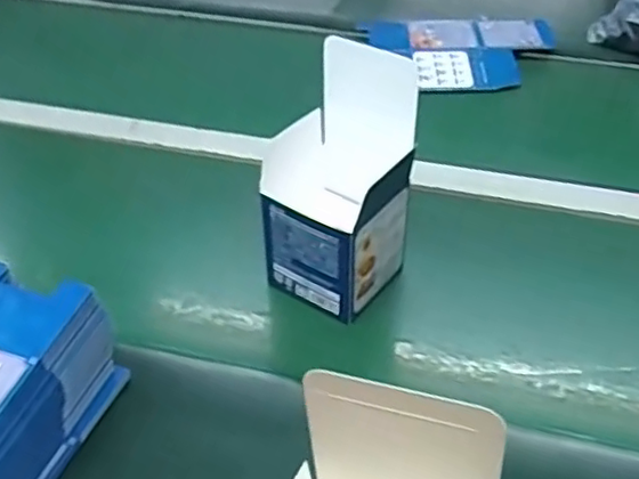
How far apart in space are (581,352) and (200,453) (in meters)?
0.41

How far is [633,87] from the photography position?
0.80m

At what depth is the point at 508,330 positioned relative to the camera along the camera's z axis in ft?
2.32

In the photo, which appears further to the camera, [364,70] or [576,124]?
[576,124]

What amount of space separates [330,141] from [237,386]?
0.653 feet

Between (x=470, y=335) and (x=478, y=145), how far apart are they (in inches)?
7.78

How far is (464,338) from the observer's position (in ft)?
2.33

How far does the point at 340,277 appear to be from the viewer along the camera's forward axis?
0.51 metres

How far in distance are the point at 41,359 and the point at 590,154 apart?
0.58m

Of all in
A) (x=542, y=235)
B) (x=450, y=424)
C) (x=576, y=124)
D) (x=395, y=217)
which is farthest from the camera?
(x=576, y=124)

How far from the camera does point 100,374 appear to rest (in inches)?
18.57

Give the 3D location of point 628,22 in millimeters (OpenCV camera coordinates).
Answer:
(359, -253, 797)

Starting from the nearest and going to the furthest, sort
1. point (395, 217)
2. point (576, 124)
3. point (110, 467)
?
point (110, 467) → point (395, 217) → point (576, 124)

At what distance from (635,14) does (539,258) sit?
32.9 centimetres

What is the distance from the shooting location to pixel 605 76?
2.597 feet

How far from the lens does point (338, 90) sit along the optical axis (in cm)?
51.4

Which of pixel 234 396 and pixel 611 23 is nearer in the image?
pixel 234 396

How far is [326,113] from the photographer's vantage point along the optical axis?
0.53 meters

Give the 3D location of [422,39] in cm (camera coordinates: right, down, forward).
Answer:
(12.3, -23.9, 82.7)

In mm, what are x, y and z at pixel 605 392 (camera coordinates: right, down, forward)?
(199, 107, 477)

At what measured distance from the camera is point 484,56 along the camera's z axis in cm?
80.2

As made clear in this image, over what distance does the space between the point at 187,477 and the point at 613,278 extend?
1.470 feet

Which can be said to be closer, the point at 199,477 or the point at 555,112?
the point at 199,477
